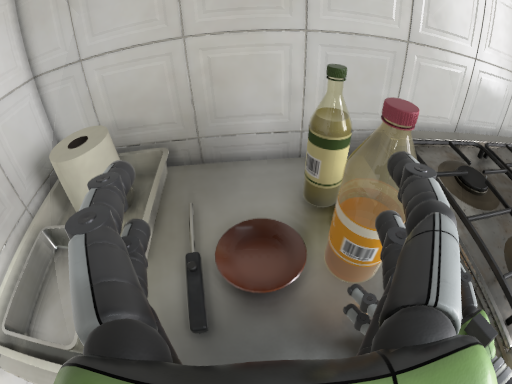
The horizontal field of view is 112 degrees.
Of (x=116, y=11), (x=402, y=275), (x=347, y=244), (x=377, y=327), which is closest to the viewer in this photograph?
(x=402, y=275)

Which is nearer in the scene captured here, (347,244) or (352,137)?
(347,244)

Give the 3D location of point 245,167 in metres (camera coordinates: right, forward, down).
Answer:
(-0.025, 0.625, -0.059)

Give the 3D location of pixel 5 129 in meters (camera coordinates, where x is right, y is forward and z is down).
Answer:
(-0.531, 0.363, -0.132)

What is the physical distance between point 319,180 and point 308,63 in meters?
0.251

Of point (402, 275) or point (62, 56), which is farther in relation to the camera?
point (62, 56)

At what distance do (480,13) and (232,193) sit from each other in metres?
0.790

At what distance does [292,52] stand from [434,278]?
1.746 feet

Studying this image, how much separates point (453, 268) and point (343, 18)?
0.549m

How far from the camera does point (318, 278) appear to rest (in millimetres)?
395

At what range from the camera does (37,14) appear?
0.339 meters

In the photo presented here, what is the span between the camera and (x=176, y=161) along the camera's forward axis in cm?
64.0

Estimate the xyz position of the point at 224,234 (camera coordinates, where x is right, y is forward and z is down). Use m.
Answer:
(-0.052, 0.428, 0.070)

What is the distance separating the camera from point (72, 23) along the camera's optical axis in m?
0.380

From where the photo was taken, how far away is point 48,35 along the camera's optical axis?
38.0 centimetres

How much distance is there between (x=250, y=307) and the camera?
1.191ft

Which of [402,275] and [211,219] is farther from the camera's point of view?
[211,219]

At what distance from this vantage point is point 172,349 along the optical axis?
0.077 m

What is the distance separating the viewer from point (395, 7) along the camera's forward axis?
1.332ft

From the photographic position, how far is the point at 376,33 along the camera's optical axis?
0.449 m

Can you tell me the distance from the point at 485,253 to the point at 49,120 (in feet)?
3.138

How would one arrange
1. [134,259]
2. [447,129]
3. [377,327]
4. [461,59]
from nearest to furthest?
[377,327], [134,259], [461,59], [447,129]

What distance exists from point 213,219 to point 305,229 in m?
0.176
